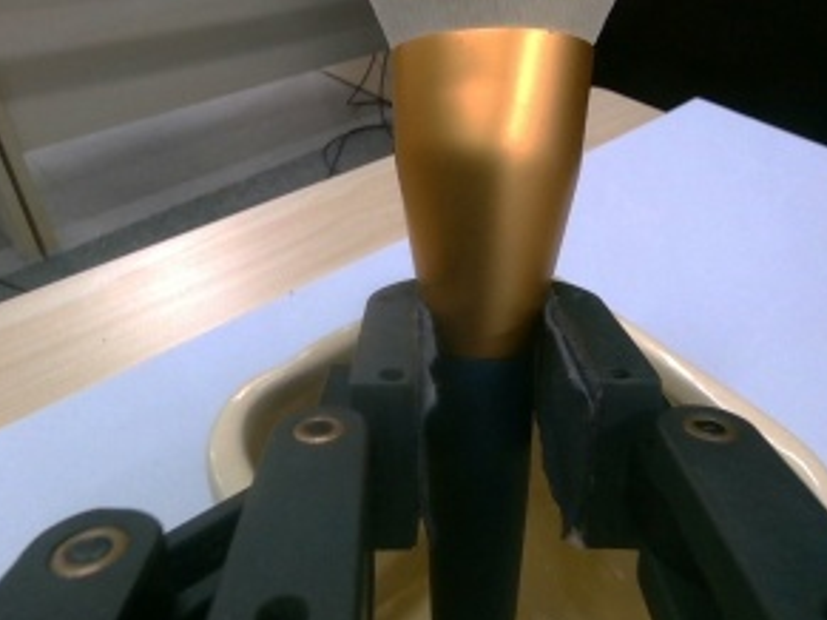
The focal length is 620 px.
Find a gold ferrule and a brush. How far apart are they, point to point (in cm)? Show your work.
Gold ferrule: pixel (493, 83), depth ≈ 7.8 cm
Brush: pixel (490, 15), depth ≈ 7.8 cm
Offset in the image plane ≈ 0.9 cm
Depth offset = 7.8 − 7.8 = 0.0 cm
Straight-line distance = √(offset in the image plane² + depth offset²) = √(0.9² + 0.0²) = 0.9 cm
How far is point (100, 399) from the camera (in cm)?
23.3
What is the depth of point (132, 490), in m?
0.205
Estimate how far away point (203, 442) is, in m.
0.221
